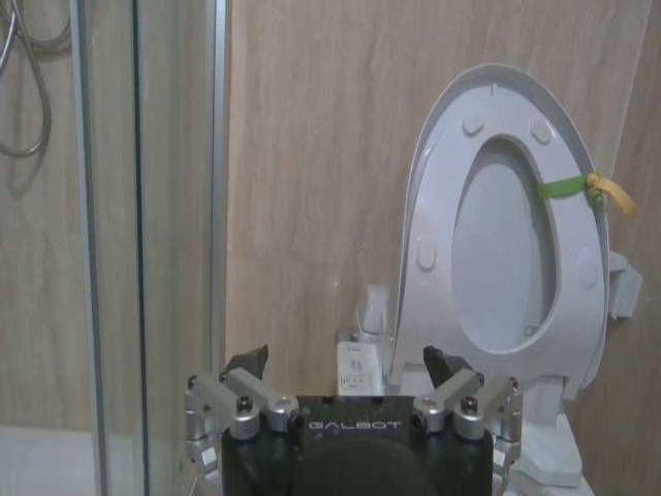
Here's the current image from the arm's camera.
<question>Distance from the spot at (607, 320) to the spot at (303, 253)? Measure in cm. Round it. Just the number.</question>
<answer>85</answer>
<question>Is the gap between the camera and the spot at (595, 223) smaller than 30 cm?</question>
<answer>No</answer>
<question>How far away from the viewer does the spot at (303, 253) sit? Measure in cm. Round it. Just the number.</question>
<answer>93</answer>
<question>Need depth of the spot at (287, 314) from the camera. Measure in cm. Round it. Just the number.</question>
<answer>96</answer>
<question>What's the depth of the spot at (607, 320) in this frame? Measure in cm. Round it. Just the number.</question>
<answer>92</answer>
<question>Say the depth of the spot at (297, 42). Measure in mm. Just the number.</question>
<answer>837</answer>
